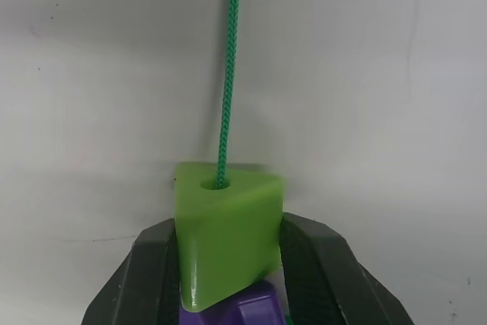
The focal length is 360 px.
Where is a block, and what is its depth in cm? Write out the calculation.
Position in the image: (227, 227)
Endpoints: (228, 170), (228, 296)
Size in pixels = 296 - 170 = 126 px
Real size: about 3.3 cm
Distance from the camera = focal length * real size / size in pixels = 360 * 3.3 / 126 = 9.4 cm
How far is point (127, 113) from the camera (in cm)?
10.2
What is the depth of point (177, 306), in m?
0.085
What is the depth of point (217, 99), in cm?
9.6
